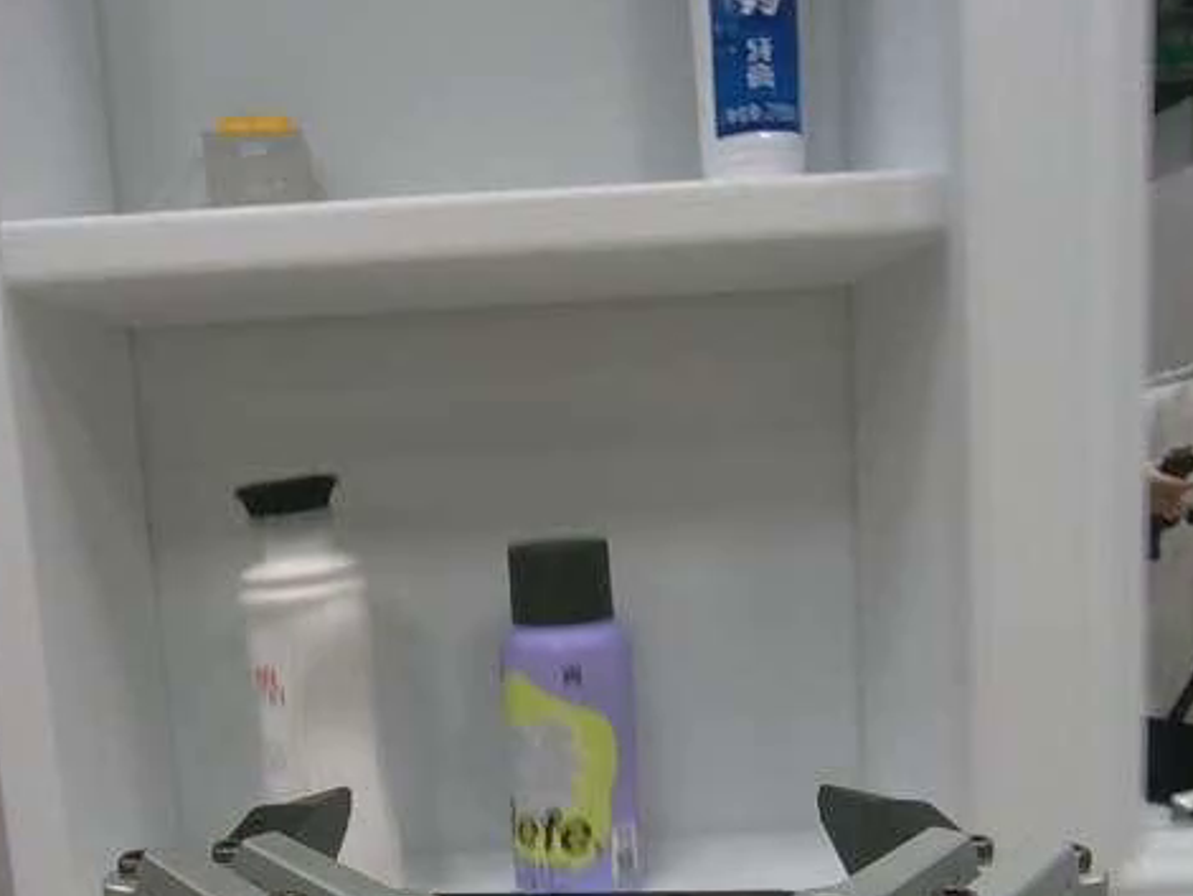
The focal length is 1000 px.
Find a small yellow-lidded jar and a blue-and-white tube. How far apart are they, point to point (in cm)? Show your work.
Small yellow-lidded jar: pixel (250, 161), depth ≈ 33.8 cm
Blue-and-white tube: pixel (752, 64), depth ≈ 32.9 cm
Difference across the image ≈ 17.1 cm
Depth difference = 33.8 - 32.9 = 0.9 cm
Straight-line distance = √(difference across the image² + depth difference²) = √(17.1² + 0.9²) = 17.1 cm
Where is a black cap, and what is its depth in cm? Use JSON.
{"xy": [559, 582], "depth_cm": 32.4}
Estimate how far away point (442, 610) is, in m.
0.387
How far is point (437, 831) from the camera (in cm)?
39.4
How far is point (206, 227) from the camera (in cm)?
28.9
